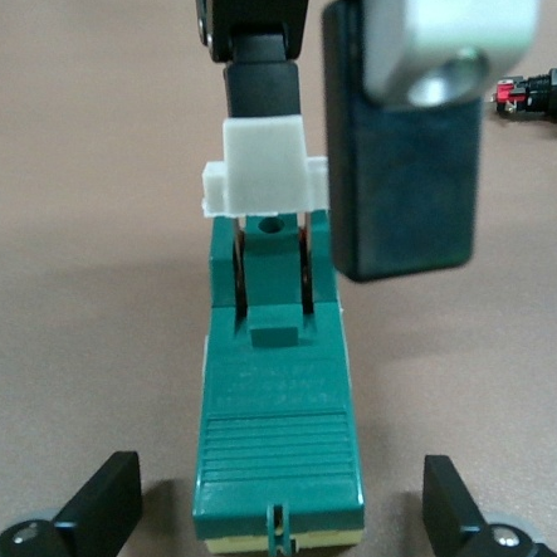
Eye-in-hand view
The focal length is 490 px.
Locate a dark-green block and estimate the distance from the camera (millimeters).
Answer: (278, 419), 135 millimetres
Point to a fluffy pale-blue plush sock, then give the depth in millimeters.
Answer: This image doesn't seem to have a fluffy pale-blue plush sock in it.
